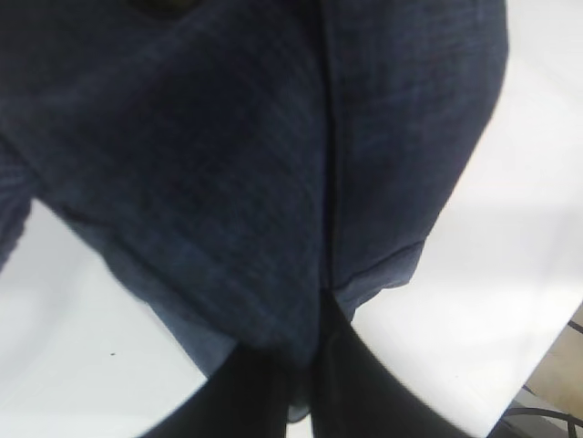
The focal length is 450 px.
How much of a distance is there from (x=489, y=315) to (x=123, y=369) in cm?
22.5

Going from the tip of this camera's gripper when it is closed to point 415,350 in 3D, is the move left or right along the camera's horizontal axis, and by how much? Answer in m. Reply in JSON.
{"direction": "right", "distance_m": 0.074}

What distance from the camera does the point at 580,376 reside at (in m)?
1.00

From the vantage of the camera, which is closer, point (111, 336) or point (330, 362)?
point (330, 362)

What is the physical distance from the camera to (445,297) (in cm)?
28.7

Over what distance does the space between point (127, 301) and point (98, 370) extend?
1.52 inches

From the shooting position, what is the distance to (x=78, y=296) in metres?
0.25

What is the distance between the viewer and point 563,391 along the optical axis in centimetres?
99.0

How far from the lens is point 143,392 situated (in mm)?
247

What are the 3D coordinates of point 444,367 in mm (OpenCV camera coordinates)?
(95, 101, 278)

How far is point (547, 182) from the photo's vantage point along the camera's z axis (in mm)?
316

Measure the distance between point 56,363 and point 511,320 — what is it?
27.4 cm

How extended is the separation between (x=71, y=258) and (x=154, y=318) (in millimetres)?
58

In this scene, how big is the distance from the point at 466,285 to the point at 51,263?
0.25 m

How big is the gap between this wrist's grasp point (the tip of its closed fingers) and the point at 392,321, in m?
0.17

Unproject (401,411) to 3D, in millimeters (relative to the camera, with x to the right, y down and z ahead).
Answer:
(16, 31, 67)

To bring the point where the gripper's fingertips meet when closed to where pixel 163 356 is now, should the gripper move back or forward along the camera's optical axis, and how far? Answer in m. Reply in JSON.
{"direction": "forward", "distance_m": 0.132}

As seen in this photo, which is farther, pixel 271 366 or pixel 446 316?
pixel 446 316

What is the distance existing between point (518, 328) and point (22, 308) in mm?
298

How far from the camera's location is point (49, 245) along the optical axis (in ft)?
0.84

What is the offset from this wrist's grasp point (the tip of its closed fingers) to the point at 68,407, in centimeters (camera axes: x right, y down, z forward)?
(-12.1, 7.6, 12.0)

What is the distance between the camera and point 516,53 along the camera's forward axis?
0.33 metres

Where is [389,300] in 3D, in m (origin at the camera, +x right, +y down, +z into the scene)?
(0.061, 0.060, 0.281)

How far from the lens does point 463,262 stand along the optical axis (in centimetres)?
29.4

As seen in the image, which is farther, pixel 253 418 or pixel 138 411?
pixel 138 411
